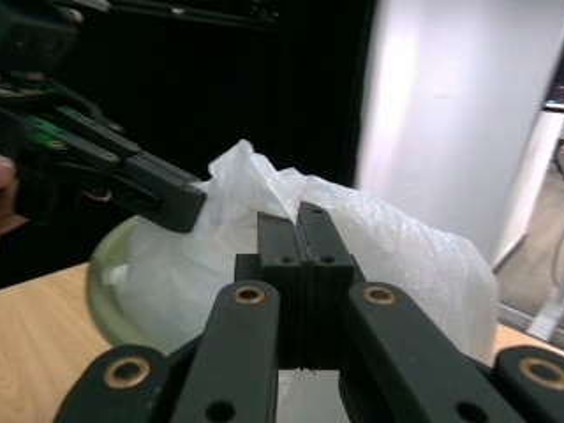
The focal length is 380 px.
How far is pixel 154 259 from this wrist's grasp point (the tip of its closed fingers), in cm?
8.9

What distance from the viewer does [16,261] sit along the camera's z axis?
108.6 centimetres

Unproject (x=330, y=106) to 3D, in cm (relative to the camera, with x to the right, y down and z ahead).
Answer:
(19.5, -42.8, 157.8)

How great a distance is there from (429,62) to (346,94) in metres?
0.449

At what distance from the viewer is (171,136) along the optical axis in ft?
4.454

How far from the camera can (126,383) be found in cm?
5.0

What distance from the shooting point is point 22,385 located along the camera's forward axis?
0.354 metres

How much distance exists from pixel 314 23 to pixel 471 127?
0.793 metres

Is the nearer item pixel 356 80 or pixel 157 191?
pixel 157 191

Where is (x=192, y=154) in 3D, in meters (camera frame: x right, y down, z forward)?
(-0.342, -0.219, 1.450)

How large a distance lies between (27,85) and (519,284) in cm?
216.7

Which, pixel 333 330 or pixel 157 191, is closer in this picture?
pixel 333 330

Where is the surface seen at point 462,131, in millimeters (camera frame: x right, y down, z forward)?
(776, -346, 1701)

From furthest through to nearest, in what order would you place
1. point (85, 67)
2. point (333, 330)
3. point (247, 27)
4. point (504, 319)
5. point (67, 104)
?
point (504, 319) → point (247, 27) → point (85, 67) → point (67, 104) → point (333, 330)

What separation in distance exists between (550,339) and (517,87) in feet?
3.231

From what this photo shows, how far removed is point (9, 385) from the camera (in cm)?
35.3

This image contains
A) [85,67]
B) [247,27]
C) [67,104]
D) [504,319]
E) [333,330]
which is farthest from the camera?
[504,319]

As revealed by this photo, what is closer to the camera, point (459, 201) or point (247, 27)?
point (247, 27)

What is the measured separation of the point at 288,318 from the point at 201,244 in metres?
0.094

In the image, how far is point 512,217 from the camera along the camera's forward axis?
1.845 m

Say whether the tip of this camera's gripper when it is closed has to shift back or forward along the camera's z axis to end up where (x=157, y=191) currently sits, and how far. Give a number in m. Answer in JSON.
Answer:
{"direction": "forward", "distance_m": 0.060}

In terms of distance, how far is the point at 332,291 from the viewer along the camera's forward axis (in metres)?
0.079

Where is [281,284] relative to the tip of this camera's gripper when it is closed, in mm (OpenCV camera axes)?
(-1, 9, -33)

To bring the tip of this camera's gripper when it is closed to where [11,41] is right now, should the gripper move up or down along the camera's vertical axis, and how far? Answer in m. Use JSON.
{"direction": "up", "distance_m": 0.078}

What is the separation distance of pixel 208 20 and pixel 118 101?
40.2 cm

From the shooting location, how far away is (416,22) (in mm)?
1672

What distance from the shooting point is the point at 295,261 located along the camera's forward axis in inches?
3.21
